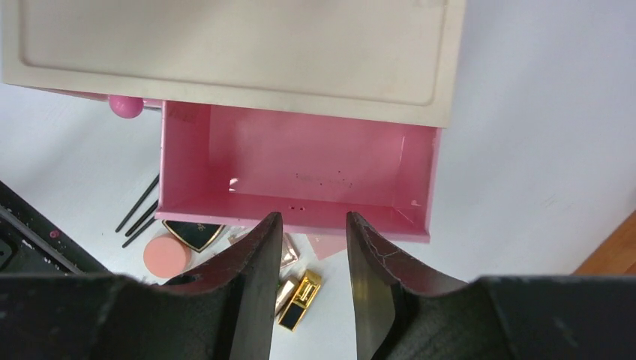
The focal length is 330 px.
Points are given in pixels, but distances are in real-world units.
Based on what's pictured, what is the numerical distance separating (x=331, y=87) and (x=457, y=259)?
34.1cm

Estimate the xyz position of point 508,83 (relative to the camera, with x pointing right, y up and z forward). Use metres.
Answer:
(0.233, 0.119, 0.391)

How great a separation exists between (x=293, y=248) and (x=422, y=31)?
12.39 inches

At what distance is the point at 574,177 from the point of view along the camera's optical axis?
403 millimetres

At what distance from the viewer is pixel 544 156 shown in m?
0.40

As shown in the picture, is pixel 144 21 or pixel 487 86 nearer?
pixel 144 21

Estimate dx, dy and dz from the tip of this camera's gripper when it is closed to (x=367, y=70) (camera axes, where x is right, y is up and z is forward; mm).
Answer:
(28, 73, 15)

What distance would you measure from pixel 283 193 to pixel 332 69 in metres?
0.11

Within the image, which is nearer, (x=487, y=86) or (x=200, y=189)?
(x=200, y=189)

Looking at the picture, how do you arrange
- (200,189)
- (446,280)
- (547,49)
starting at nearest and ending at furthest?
(446,280)
(200,189)
(547,49)

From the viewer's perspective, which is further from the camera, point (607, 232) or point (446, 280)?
point (607, 232)

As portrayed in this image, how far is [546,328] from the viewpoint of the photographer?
30 mm

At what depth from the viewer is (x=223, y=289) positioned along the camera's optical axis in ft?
0.20

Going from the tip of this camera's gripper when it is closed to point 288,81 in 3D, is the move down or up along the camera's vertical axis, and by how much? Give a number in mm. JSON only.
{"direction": "up", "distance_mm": 68}

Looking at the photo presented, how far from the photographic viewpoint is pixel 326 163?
243mm

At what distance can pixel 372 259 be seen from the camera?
9.0 cm

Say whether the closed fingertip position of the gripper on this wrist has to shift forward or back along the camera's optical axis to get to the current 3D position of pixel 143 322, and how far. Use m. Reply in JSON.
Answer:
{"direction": "back", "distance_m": 0.112}

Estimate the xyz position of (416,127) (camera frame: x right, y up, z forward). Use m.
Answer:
(0.065, 0.035, 0.211)

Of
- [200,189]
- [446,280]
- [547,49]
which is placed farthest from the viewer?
[547,49]

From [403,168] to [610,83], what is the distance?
35.5 cm

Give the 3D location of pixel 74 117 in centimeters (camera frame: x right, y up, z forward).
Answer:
(-30.3, 8.0, 40.3)

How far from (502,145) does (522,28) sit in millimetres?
140

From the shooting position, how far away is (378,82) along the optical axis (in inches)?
6.50

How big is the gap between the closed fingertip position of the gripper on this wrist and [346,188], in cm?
9.9

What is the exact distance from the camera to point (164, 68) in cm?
16.5

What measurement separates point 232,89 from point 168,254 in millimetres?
318

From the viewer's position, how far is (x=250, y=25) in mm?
163
